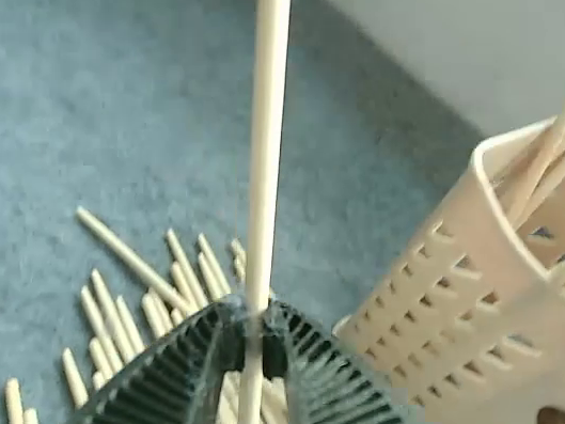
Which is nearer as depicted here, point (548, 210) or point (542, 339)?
point (542, 339)

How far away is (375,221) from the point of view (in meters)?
0.36

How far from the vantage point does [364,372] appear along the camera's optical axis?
0.314 ft

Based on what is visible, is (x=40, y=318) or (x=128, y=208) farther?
(x=128, y=208)

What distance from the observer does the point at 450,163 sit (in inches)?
16.54

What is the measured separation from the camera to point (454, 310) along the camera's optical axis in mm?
197

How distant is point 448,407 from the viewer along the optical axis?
0.22 metres

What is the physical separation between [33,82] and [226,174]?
153mm

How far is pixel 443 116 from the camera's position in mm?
457

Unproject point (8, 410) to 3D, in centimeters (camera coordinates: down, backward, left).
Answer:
(9.4, -22.7, 13.0)

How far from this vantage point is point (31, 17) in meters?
0.39

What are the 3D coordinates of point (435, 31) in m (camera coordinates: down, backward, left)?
(-0.167, -0.448, -0.141)

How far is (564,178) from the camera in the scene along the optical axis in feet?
0.70

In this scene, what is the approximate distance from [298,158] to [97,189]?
149mm

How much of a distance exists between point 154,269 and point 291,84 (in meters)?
0.22

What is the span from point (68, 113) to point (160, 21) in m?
0.14

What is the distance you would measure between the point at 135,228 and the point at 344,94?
23.2 centimetres

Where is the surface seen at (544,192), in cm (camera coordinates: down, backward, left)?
(-0.8, -21.2, -11.5)

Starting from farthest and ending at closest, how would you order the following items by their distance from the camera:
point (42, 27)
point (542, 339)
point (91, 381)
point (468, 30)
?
point (468, 30)
point (42, 27)
point (91, 381)
point (542, 339)

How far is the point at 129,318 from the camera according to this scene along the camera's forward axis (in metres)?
0.26

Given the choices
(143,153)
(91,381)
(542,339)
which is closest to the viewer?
(542,339)

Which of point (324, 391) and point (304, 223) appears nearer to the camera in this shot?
point (324, 391)

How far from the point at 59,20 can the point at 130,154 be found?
0.15m
